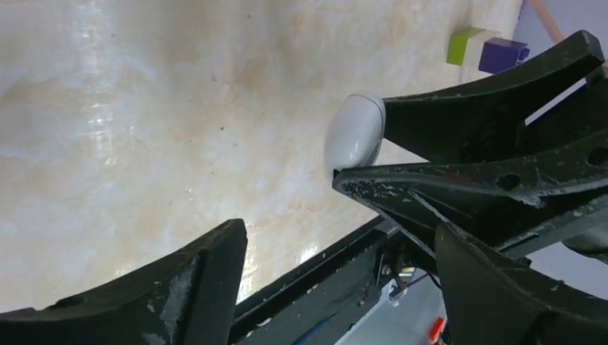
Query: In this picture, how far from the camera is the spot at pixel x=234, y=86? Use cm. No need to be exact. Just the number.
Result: 24
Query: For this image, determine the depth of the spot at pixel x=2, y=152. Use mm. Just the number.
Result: 164
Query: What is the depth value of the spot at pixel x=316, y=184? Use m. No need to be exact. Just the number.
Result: 0.34
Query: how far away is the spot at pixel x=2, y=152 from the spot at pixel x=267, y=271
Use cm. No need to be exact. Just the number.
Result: 21
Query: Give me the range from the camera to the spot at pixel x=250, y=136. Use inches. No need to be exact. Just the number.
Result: 10
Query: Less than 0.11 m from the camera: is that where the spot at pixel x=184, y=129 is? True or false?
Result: False.
